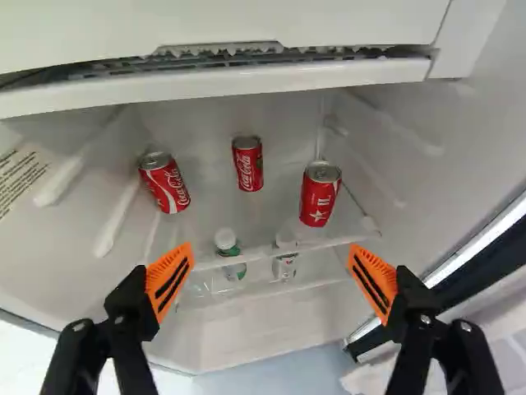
Coming at the shiny red cylindrical metal can at pixel (159, 172) from the same side as the pale can at pixel (247, 147): is that the right or left in the camera image?
right

Is it true or false that the pale can at pixel (247, 147) lies on the side of the shiny red cylindrical metal can at pixel (159, 172) opposite the right?
false

